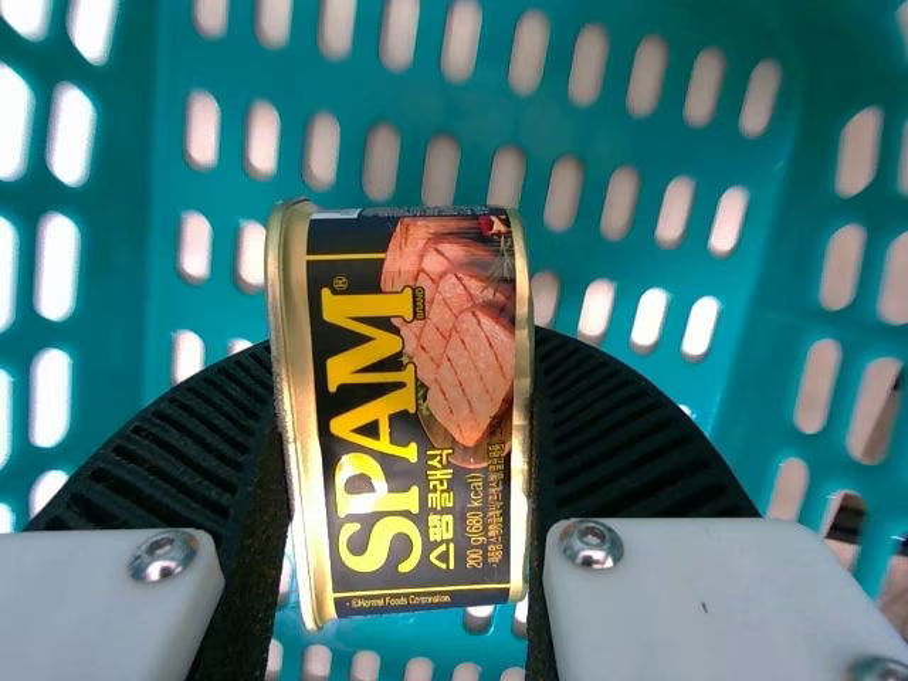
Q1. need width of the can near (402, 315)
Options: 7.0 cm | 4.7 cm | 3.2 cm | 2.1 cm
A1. 4.7 cm

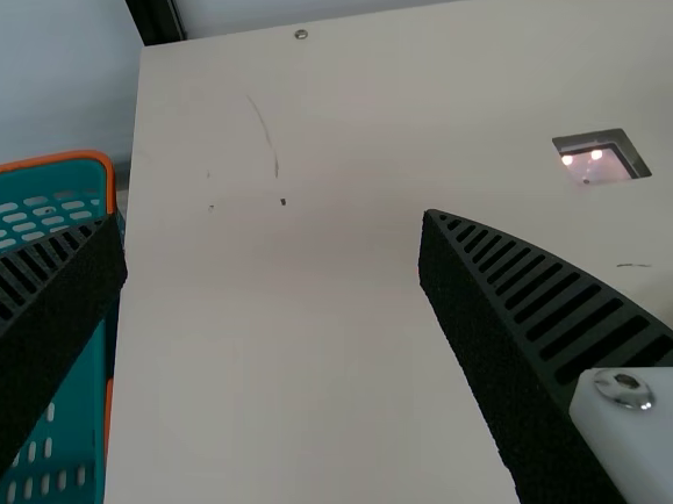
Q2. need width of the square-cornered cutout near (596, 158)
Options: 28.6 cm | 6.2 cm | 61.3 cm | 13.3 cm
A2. 6.2 cm

